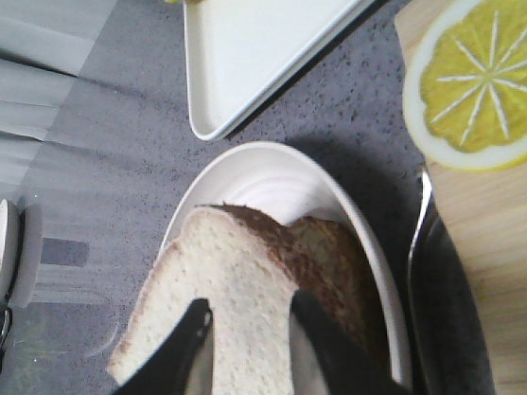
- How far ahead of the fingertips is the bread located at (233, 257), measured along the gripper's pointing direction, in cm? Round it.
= 5
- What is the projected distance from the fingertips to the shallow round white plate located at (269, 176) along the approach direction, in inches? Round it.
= 5
